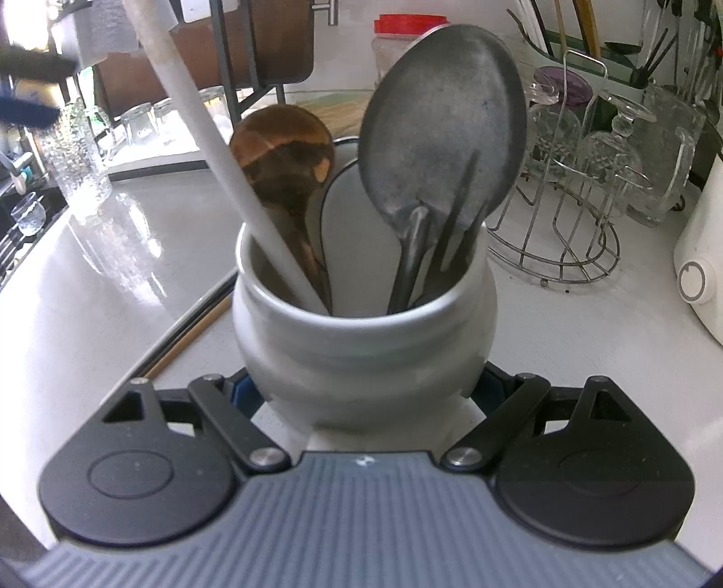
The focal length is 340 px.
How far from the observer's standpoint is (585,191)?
27.9cm

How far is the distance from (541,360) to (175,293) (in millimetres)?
305

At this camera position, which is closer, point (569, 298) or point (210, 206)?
point (569, 298)

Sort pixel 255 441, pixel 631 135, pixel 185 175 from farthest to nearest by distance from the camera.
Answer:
pixel 185 175 → pixel 631 135 → pixel 255 441

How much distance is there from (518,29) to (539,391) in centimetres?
45.3

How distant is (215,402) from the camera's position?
0.236 feet

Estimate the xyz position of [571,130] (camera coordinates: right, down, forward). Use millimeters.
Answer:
(176, -130, 227)

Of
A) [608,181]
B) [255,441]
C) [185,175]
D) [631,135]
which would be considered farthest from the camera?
[185,175]

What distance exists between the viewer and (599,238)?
0.283 m

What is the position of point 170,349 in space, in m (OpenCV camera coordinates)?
(-0.150, 0.052, 0.219)

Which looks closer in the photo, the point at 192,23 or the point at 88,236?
the point at 192,23

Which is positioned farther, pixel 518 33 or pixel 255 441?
pixel 518 33

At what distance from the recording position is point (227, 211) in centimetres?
35.0

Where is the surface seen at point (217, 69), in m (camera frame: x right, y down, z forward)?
(-0.190, -0.268, 0.330)

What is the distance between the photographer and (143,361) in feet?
0.695

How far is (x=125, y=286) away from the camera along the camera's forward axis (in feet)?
0.898

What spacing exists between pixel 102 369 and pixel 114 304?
0.246 feet

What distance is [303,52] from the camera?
327 millimetres

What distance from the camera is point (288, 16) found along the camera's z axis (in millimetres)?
299

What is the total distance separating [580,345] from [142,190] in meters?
0.569

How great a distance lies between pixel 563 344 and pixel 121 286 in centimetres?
40.5

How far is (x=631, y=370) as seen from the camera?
0.194m

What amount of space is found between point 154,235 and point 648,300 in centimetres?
53.1
